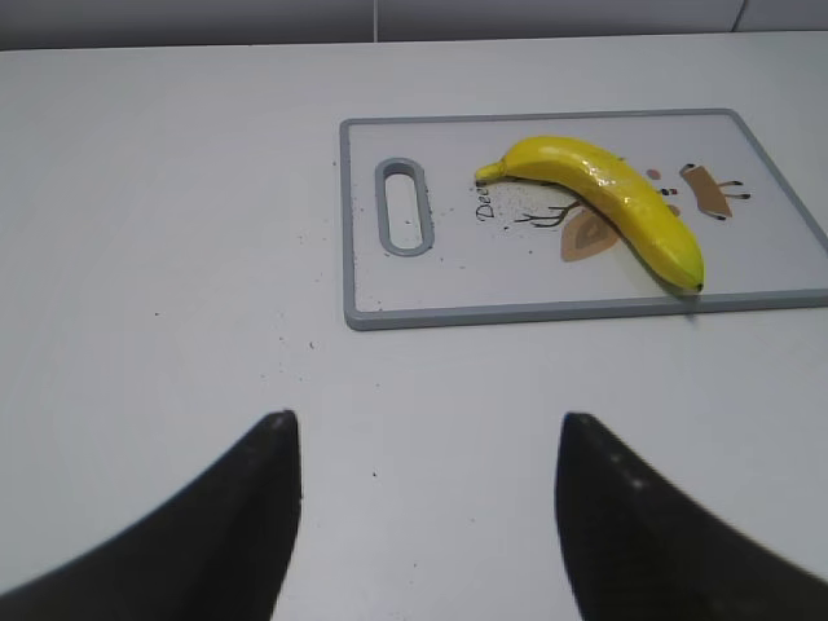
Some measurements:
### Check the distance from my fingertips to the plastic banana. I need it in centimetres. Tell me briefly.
My estimate: 38.9 cm.

